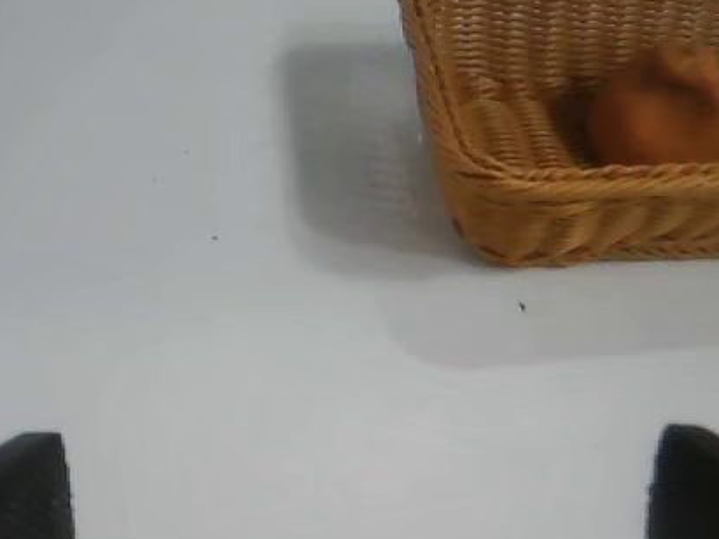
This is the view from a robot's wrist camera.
Q: Can you tell me whether the point at (662, 107) or the basket at (641, 196) is closer to the camera?
A: Of the point at (662, 107) and the basket at (641, 196), the one in front from the camera's view is the basket.
Q: how far apart the basket at (641, 196) and the point at (662, 107)
I need it in millimeters.
A: The point at (662, 107) lies at a distance from the basket at (641, 196) of about 91 millimetres.
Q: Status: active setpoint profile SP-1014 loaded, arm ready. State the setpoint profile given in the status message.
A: The setpoint profile is SP-1014.
Q: In terms of distance from the camera, by what margin does the spot at pixel (516, 144) exceed the spot at pixel (558, 389)? I need it in millimeters.
A: The spot at pixel (516, 144) is farther from the camera than the spot at pixel (558, 389) by 99 millimetres.
Q: Distance of the spot at pixel (586, 490) from the lens? I need it in millimeters.
A: The spot at pixel (586, 490) appears at a camera distance of 395 millimetres.
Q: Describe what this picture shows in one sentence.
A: A brown woven basket holding a rounded orange-brown item sits on a white surface, with dark gripper fingers showing at the lower corners.
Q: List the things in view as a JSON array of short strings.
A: ["woven basket", "rounded orange-brown item", "white surface", "small dark specks", "dark gripper fingers"]
